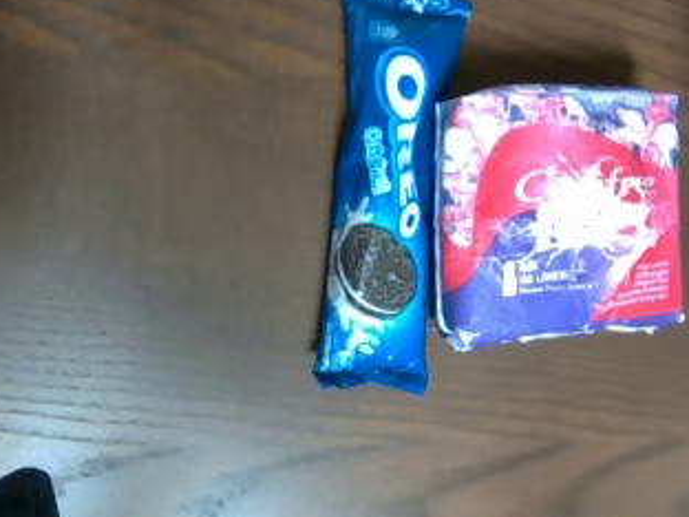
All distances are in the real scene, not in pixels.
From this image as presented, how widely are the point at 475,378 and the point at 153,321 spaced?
0.174 metres

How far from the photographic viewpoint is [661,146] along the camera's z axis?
346 mm

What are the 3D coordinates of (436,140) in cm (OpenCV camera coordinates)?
(4.3, -5.5, 33.2)

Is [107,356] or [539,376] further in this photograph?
[539,376]

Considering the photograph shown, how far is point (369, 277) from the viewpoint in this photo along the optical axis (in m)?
0.343

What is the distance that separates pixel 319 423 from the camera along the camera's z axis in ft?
1.226

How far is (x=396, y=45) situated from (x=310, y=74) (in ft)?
0.153

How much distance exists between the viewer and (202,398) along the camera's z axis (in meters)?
0.356

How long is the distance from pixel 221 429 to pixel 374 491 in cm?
9.1

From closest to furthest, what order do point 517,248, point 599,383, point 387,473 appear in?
point 517,248, point 387,473, point 599,383

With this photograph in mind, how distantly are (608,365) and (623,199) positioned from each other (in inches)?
4.98

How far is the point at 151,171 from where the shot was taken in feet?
1.114

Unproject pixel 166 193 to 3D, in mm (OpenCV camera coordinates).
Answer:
(-82, -30, 342)

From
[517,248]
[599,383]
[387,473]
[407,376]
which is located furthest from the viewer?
[599,383]

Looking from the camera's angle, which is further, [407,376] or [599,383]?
[599,383]

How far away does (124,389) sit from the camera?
0.346 metres

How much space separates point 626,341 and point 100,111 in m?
0.315

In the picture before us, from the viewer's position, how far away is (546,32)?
0.386 meters

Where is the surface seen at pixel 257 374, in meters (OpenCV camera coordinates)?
(-0.043, 0.058, 0.362)

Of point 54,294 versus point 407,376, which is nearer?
point 54,294

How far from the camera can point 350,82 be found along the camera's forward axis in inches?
14.15

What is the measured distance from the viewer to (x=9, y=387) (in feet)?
1.092

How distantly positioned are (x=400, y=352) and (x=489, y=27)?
7.00 inches
